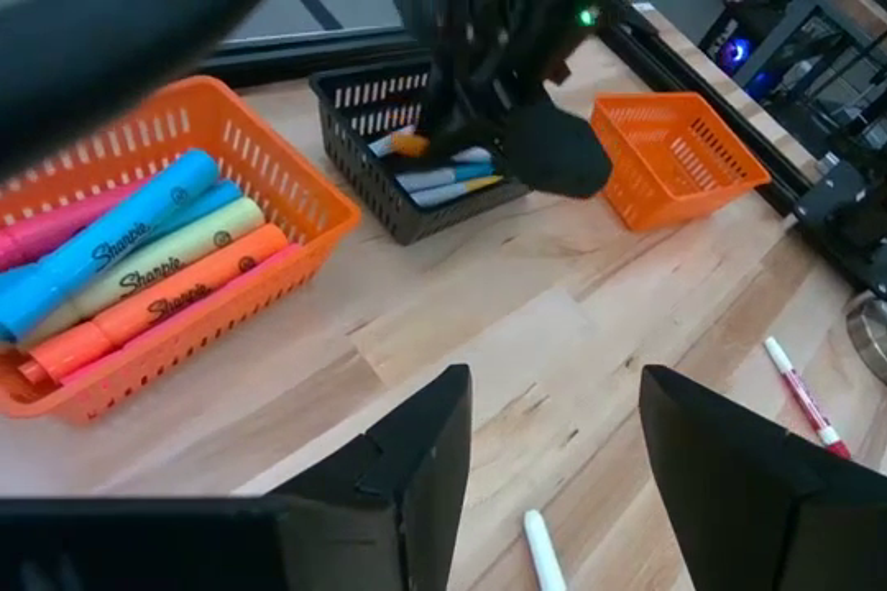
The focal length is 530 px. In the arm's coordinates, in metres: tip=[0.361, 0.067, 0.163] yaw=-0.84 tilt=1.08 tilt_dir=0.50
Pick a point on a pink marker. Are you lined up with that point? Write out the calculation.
Pink marker: pixel (25, 240)
Going straight down, the gripper lands at: (385, 573)
Error right in the picture ≈ -0.177 m
Error up in the picture ≈ 0.107 m
Picture right, in the arm's axes = (cos(yaw), sin(yaw)) = (cos(-0.84), sin(-0.84)) = (0.667, -0.745)
Picture up, in the arm's axes = (-sin(yaw), cos(yaw)) = (0.745, 0.667)
Move = error right · picture right + error up · picture up = -0.177 · (0.667, -0.745) + 0.107 · (0.745, 0.667) = (-0.038, 0.203) m
New position = tip + move = (0.361, 0.067) + (-0.038, 0.203) = (0.323, 0.270) m
Length of the move = √((-0.038)² + 0.203²) = 0.207 m
Lined up (within 0.02 m)? 0.207 ≥ 0.02, so no
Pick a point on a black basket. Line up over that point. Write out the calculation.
Black basket: pixel (368, 96)
Going straight down, the gripper lands at: (385, 573)
Error right in the picture ≈ -0.063 m
Error up in the picture ≈ 0.263 m
Picture right, in the arm's axes = (cos(yaw), sin(yaw)) = (cos(-0.84), sin(-0.84)) = (0.667, -0.745)
Picture up, in the arm's axes = (-sin(yaw), cos(yaw)) = (0.745, 0.667)
Move = error right · picture right + error up · picture up = -0.063 · (0.667, -0.745) + 0.263 · (0.745, 0.667) = (0.154, 0.222) m
New position = tip + move = (0.361, 0.067) + (0.154, 0.222) = (0.515, 0.289) m
Length of the move = √(0.154² + 0.222²) = 0.270 m
Lined up before the move (within 0.02 m)? 0.270 ≥ 0.02, so no
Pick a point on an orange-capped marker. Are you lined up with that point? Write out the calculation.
Orange-capped marker: pixel (84, 343)
Going straight down, the gripper lands at: (385, 573)
Error right in the picture ≈ -0.139 m
Error up in the picture ≈ 0.068 m
Picture right, in the arm's axes = (cos(yaw), sin(yaw)) = (cos(-0.84), sin(-0.84)) = (0.667, -0.745)
Picture up, in the arm's axes = (-sin(yaw), cos(yaw)) = (0.745, 0.667)
Move = error right · picture right + error up · picture up = -0.139 · (0.667, -0.745) + 0.068 · (0.745, 0.667) = (-0.042, 0.149) m
New position = tip + move = (0.361, 0.067) + (-0.042, 0.149) = (0.319, 0.216) m
Length of the move = √((-0.042)² + 0.149²) = 0.155 m
Lined up (within 0.02 m)? 0.155 ≥ 0.02, so no
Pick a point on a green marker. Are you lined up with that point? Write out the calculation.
Green marker: pixel (211, 232)
Going straight down, the gripper lands at: (385, 573)
Error right in the picture ≈ -0.114 m
Error up in the picture ≈ 0.138 m
Picture right, in the arm's axes = (cos(yaw), sin(yaw)) = (cos(-0.84), sin(-0.84)) = (0.667, -0.745)
Picture up, in the arm's axes = (-sin(yaw), cos(yaw)) = (0.745, 0.667)
Move = error right · picture right + error up · picture up = -0.114 · (0.667, -0.745) + 0.138 · (0.745, 0.667) = (0.027, 0.177) m
New position = tip + move = (0.361, 0.067) + (0.027, 0.177) = (0.388, 0.244) m
Length of the move = √(0.027² + 0.177²) = 0.179 m
Lined up (within 0.02 m)? 0.179 ≥ 0.02, so no
